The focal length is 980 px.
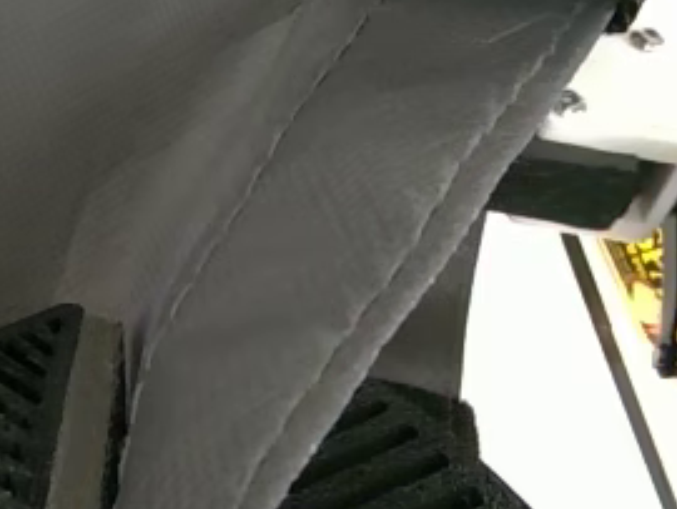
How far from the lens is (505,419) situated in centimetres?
50.9

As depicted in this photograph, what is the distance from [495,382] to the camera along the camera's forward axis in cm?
51.2

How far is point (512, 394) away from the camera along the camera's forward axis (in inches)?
20.40

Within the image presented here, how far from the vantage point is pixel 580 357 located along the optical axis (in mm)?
567

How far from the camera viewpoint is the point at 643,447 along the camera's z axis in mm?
579

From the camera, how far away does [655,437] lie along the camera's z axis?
23.22 inches

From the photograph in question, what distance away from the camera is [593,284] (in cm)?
59.6

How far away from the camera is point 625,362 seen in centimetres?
59.2
